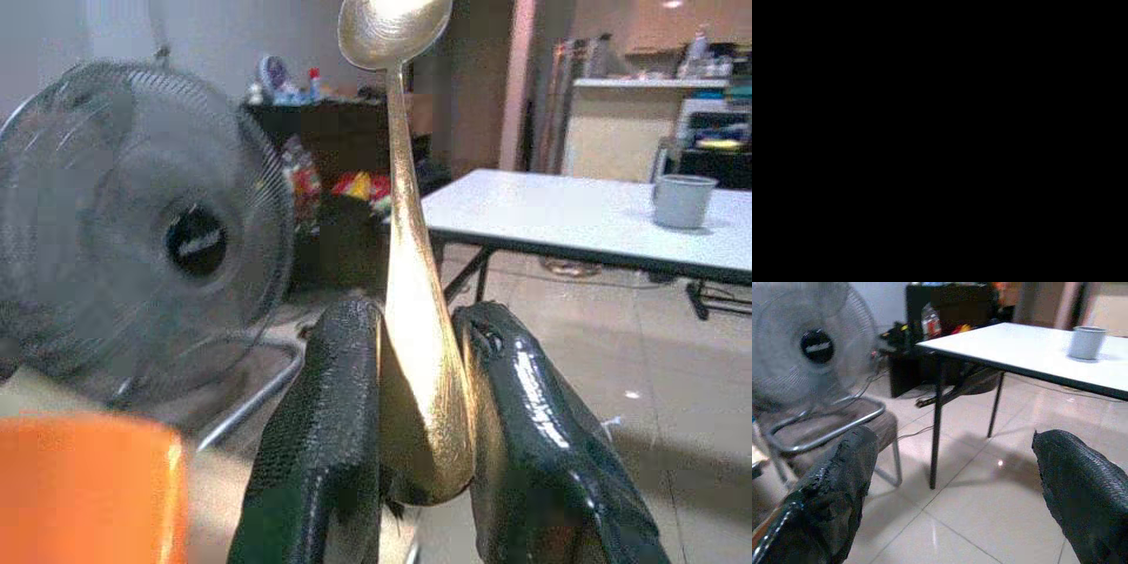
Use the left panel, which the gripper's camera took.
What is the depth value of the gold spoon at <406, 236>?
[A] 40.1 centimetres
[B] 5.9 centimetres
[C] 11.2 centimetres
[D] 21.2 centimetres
C

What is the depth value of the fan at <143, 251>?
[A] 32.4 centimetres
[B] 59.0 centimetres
B

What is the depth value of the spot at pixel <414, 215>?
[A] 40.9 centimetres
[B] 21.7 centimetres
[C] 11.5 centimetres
C

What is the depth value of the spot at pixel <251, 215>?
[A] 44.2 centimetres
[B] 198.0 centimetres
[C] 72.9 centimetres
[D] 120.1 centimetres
C

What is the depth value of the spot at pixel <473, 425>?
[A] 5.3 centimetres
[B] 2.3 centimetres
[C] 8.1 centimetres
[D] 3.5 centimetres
C

